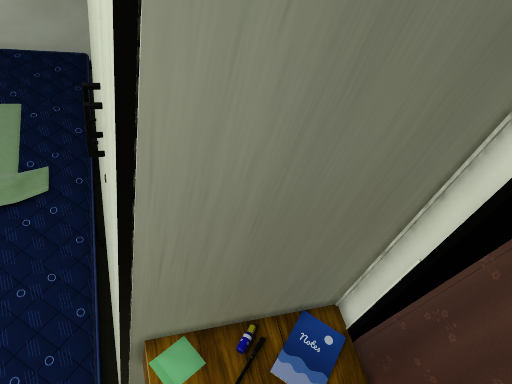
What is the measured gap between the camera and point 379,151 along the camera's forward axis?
2.004 feet

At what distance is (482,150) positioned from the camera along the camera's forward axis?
2.214ft

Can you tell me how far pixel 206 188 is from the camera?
57.0 centimetres

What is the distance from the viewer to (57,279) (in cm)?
157.4

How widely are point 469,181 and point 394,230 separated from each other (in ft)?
0.619

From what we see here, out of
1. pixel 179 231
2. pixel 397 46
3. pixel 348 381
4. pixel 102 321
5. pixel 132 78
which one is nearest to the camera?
pixel 132 78

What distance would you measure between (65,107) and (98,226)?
0.622m

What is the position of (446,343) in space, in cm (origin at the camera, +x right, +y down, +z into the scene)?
(32.1, 25.5, 72.3)

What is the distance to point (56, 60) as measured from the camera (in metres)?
2.281

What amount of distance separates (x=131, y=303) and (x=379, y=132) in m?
0.534

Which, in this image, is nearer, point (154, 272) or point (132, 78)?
point (132, 78)

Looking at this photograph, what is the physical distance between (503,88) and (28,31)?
2446mm

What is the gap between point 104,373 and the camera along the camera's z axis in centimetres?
159.7

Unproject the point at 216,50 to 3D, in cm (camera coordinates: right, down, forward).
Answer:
(-3.7, -13.2, 40.1)

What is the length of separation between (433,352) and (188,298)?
461mm

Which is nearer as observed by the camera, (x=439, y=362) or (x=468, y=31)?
(x=468, y=31)

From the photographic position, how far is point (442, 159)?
2.223 ft

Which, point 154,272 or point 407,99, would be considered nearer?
point 407,99

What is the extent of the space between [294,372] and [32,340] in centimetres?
94.2

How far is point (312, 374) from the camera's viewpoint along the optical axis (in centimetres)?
99.9

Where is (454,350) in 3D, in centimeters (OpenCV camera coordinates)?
(32.7, 26.1, 70.9)

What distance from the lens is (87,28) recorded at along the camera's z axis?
2.390m

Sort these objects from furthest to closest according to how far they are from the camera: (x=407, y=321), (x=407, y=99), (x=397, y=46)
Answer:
(x=407, y=321) > (x=407, y=99) > (x=397, y=46)
